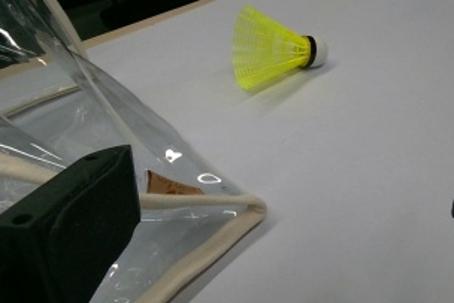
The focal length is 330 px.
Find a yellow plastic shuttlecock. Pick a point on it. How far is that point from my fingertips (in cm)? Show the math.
Where the fingertips would meet: pixel (302, 160), depth ≈ 11.2 cm
Yellow plastic shuttlecock: pixel (272, 50), depth ≈ 26.2 cm
Ahead = object depth - fingertip depth = 26.2 - 11.2 = 15.0 cm
Right of the fingertips ≈ -1.1 cm
Down from the fingertips ≈ -8.7 cm
Total distance = sqrt(ahead^2 + right^2 + down^2) = sqrt(15.0^2 + (-1.1)^2 + (-8.7)^2) = 17.4 cm
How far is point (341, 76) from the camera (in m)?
0.28
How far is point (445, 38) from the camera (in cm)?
32.1
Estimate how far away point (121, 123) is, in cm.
24.7
